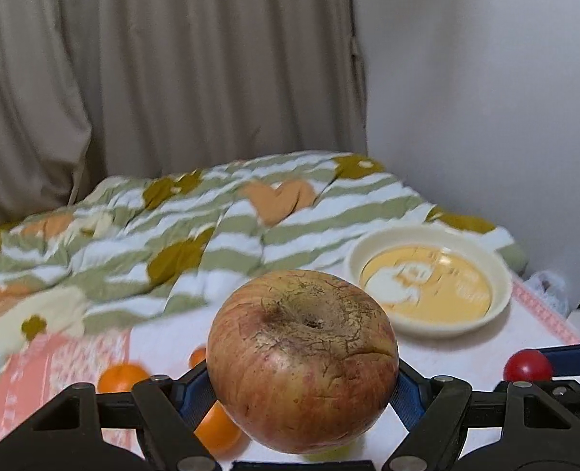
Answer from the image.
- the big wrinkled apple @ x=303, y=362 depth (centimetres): 9.7
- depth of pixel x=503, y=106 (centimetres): 77.7
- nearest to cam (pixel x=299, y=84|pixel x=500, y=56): pixel x=500, y=56
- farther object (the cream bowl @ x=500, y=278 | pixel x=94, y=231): pixel x=94, y=231
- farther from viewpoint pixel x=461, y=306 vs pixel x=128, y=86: pixel x=128, y=86
